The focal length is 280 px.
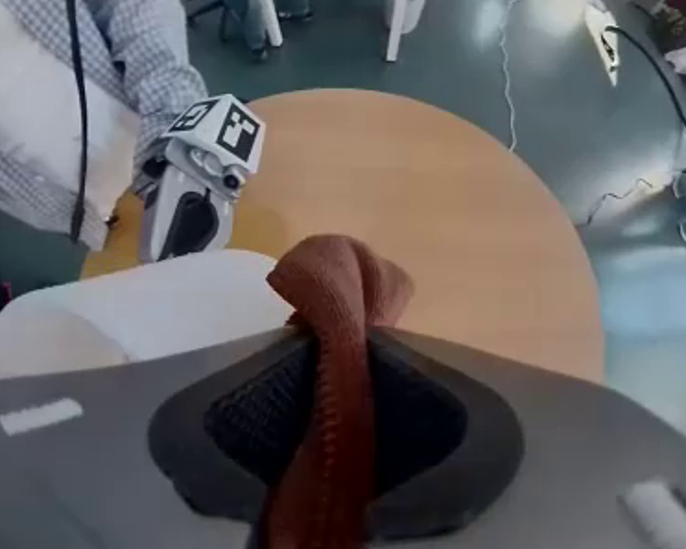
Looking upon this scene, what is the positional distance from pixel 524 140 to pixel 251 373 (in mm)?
1643

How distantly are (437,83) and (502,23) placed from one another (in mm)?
924

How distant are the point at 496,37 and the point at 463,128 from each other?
1645mm

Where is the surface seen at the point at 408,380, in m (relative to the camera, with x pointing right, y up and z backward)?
(0.020, -0.034, -0.089)

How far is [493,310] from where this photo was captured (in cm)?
43.6

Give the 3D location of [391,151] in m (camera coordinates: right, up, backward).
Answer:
(0.089, 0.215, -0.454)

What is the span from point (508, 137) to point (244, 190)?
4.559 feet

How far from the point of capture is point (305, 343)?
10.2 centimetres

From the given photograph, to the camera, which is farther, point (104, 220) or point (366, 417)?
point (104, 220)

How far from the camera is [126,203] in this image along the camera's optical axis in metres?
0.445

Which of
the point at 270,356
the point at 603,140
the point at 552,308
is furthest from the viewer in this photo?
the point at 603,140

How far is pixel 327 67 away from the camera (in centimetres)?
120.0

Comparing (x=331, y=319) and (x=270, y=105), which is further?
(x=270, y=105)

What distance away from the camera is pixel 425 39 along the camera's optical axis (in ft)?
4.004

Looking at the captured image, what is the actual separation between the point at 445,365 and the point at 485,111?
62.55 inches

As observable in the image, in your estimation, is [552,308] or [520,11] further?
[520,11]

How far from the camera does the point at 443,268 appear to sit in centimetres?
44.1

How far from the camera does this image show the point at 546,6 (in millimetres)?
1245

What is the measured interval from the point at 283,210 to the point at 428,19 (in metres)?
1.819

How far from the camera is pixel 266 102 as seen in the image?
461 mm

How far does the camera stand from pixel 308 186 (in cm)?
45.0

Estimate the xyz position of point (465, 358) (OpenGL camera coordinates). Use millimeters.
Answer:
(39, -29, -88)

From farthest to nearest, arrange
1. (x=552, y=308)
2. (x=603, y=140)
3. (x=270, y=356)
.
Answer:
(x=603, y=140) → (x=552, y=308) → (x=270, y=356)
